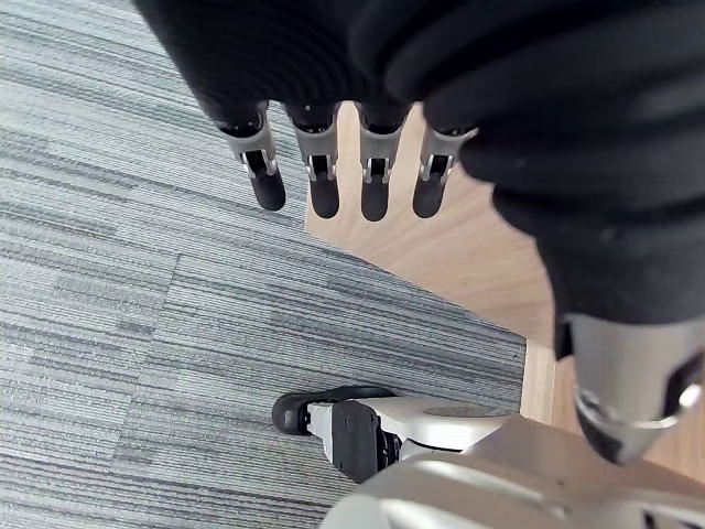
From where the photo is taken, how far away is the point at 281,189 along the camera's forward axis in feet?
0.507

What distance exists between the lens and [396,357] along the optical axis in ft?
1.769

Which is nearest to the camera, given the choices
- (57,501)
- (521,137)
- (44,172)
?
(521,137)

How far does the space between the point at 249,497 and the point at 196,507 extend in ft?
0.227

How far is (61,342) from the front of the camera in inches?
17.99

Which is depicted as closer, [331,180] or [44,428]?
[331,180]

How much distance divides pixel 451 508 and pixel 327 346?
464 millimetres

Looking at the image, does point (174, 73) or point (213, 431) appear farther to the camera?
point (174, 73)

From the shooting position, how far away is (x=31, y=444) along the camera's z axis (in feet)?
1.410

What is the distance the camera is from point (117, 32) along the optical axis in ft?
1.788

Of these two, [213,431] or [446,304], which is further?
[446,304]

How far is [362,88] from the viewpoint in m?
0.063

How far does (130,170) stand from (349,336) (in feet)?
1.388

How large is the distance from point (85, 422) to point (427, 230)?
20.20 inches

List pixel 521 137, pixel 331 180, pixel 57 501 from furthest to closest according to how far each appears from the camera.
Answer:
pixel 57 501 > pixel 331 180 > pixel 521 137

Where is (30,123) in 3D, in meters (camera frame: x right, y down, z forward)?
(-0.500, -0.226, 0.496)

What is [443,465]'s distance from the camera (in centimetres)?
8.1

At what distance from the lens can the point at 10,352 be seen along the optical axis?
44.3 cm

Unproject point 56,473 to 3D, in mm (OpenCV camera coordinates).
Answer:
(-399, 260, 431)

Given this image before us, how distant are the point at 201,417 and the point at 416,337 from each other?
0.342 metres

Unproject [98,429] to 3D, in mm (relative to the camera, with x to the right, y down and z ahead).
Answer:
(-355, 208, 448)

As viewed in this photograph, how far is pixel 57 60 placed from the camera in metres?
0.519

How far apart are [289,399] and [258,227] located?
266mm
